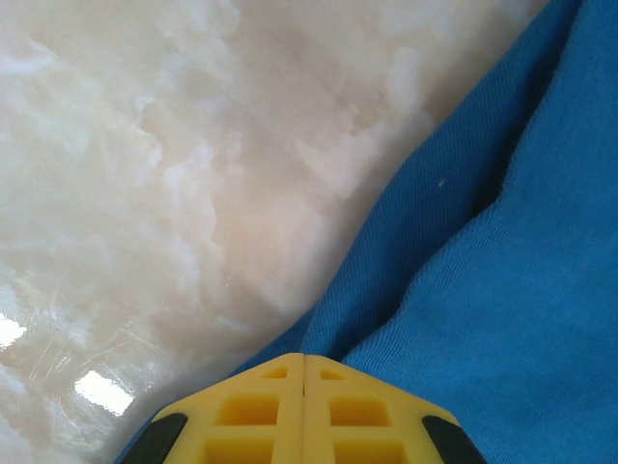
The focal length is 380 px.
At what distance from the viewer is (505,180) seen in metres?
0.144

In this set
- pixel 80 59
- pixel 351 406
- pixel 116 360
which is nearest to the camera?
pixel 351 406

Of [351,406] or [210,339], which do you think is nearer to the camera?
[351,406]

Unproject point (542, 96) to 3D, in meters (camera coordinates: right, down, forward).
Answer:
(0.095, -0.055, 0.149)

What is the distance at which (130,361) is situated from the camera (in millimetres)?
152

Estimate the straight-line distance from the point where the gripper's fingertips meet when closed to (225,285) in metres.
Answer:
0.069

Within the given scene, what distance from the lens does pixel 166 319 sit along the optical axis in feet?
0.497

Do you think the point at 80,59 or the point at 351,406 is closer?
the point at 351,406

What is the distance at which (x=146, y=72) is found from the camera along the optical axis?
0.134 metres

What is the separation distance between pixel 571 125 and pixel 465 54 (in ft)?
0.161

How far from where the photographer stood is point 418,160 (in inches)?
5.85

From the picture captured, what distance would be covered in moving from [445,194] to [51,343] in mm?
164

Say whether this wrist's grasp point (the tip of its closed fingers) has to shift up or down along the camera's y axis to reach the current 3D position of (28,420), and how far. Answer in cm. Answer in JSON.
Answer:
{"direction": "down", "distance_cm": 3.9}

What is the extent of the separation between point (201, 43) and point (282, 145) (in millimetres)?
46

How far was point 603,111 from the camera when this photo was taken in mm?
144

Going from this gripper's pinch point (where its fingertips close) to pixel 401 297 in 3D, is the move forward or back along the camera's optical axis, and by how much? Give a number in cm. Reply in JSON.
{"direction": "forward", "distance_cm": 5.7}

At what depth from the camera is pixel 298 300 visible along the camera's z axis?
16.0 centimetres

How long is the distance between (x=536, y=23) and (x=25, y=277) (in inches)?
8.49

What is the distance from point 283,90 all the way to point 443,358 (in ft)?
0.415

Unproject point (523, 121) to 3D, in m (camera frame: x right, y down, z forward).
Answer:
(0.088, -0.045, 0.149)

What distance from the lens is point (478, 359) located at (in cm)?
16.5

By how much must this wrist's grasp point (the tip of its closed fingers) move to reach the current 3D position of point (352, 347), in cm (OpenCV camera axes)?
(1.8, 0.9, 5.1)

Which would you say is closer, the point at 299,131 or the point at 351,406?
the point at 351,406

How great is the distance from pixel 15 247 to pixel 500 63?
0.640 ft

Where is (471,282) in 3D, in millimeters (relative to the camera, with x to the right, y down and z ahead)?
(68, 19, 151)

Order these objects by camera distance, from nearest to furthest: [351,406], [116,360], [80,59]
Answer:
[351,406] → [80,59] → [116,360]

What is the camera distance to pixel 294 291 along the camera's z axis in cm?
15.9
